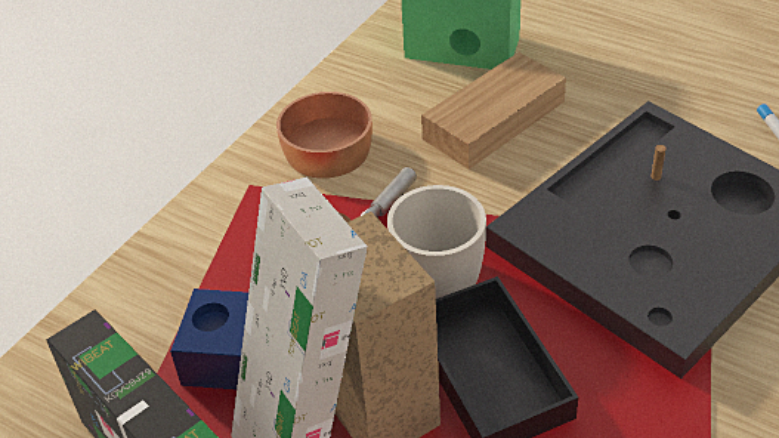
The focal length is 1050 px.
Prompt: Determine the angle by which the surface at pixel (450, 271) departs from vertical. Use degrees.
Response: 3°

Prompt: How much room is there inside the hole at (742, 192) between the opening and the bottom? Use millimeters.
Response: 14mm

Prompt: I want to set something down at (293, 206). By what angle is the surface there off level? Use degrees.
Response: 15°

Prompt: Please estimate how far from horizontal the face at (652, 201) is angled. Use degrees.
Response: 0°

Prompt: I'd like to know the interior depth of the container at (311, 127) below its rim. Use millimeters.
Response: 23mm

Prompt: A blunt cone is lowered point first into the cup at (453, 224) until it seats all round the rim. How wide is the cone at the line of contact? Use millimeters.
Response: 58mm

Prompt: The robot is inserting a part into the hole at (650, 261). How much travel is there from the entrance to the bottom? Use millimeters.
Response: 5mm

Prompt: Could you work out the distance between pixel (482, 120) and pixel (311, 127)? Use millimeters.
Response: 139mm

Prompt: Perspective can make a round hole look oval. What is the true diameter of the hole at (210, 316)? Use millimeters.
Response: 23mm

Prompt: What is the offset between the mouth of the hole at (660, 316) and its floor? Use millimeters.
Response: 5mm

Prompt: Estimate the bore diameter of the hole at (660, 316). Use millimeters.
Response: 16mm

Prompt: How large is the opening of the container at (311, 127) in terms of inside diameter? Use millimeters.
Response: 68mm

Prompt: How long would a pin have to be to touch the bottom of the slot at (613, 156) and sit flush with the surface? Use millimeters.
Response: 7mm

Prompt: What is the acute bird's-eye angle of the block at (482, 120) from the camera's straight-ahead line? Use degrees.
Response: 50°

